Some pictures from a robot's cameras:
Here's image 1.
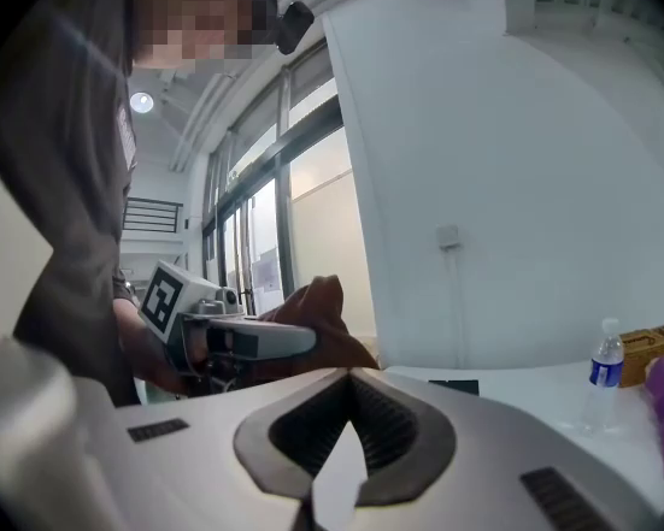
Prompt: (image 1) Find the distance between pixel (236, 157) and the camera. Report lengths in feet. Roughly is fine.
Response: 9 ft

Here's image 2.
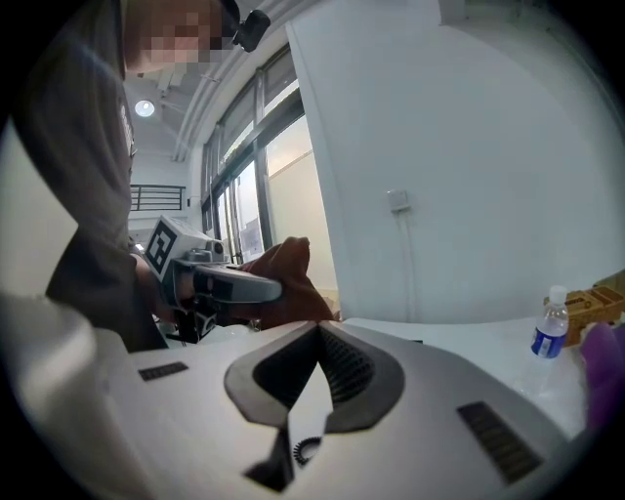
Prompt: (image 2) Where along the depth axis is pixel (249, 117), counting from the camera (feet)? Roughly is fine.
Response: 6 ft

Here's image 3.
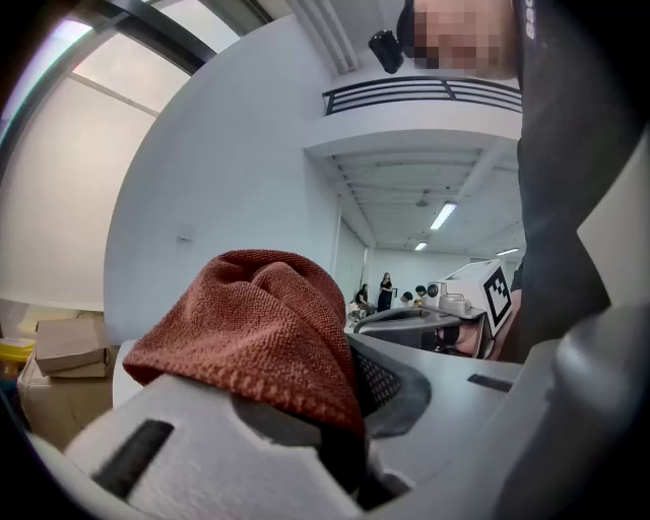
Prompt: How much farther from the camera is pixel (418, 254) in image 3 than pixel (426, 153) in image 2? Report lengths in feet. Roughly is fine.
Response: 11 ft

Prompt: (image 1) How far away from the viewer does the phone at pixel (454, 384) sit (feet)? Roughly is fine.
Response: 1 ft

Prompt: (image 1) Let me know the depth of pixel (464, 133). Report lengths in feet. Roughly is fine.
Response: 2 ft

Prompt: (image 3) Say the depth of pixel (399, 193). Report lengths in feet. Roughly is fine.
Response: 7 ft

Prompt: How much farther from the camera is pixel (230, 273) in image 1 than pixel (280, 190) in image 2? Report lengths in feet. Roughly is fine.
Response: 3 ft

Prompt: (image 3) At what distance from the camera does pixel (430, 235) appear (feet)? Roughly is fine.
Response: 10 ft

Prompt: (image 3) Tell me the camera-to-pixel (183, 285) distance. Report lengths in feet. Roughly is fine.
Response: 2 ft

